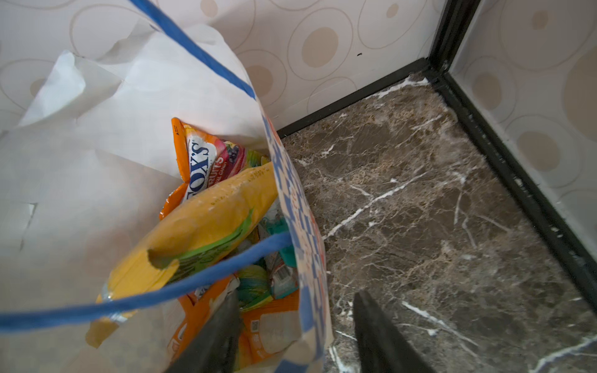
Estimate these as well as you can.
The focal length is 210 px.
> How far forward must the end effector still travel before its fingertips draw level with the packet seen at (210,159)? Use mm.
168 mm
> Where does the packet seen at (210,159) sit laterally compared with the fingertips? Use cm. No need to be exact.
Left by 10 cm
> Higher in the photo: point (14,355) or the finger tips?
The finger tips
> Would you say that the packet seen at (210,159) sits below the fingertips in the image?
No
